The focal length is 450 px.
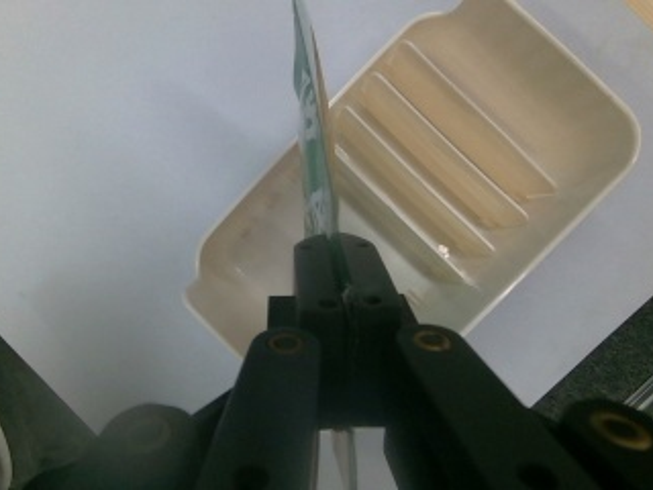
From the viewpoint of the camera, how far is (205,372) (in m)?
0.33

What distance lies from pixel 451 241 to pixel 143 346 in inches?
9.49

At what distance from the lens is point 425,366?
0.07m

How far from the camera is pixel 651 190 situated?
324 millimetres

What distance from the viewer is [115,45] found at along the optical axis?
1.043 feet

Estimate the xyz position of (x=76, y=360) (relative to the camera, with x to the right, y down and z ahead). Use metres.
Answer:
(-0.197, 0.091, 0.333)

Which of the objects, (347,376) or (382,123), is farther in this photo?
(382,123)

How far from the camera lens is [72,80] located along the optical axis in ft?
1.05

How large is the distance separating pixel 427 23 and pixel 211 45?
153mm

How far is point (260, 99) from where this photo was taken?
32.1 centimetres

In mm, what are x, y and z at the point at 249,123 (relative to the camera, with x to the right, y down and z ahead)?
(-57, -89, 322)

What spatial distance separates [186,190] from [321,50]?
0.467 feet

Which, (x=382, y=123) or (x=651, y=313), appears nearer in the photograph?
(x=382, y=123)

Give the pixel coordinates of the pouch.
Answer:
[315,131]

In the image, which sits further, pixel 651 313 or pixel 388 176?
pixel 651 313

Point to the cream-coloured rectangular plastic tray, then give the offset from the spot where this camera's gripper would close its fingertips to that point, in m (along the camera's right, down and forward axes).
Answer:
[574,96], offset (0.135, -0.087, 0.139)

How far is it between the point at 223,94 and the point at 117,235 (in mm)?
133

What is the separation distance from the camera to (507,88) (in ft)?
0.94

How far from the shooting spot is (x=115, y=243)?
1.073ft
